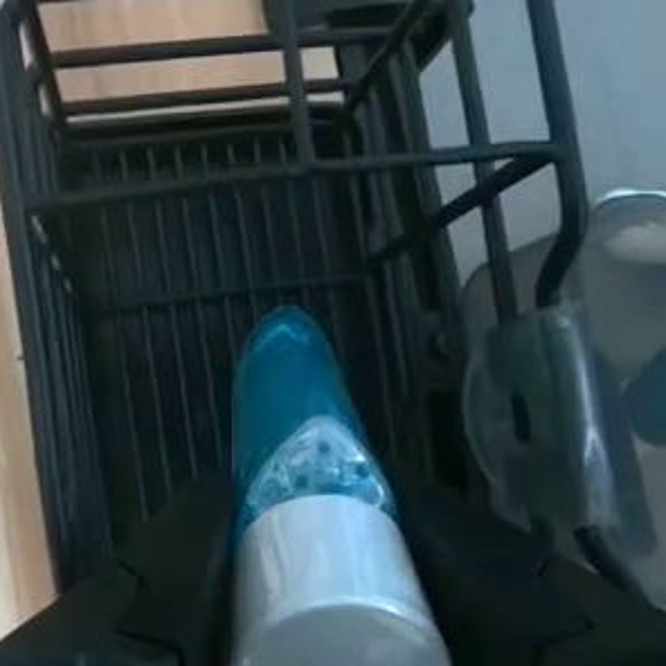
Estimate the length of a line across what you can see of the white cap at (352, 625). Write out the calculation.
Real size ≈ 2.0 cm
Endpoints: (235, 625), (435, 625)
Size in the image = 435 − 235 = 200 px
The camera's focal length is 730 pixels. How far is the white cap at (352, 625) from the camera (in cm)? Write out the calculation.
Distance from the camera = focal length × real size ÷ size in the image = 730 × 2.0 ÷ 200 = 7.3 cm
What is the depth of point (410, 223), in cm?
18.5
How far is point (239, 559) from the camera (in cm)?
8.4
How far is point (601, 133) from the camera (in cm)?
109.7
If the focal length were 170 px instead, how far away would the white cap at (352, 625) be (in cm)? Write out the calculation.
Distance from the camera = focal length × real size ÷ size in the image = 170 × 2.0 ÷ 200 = 1.7 cm
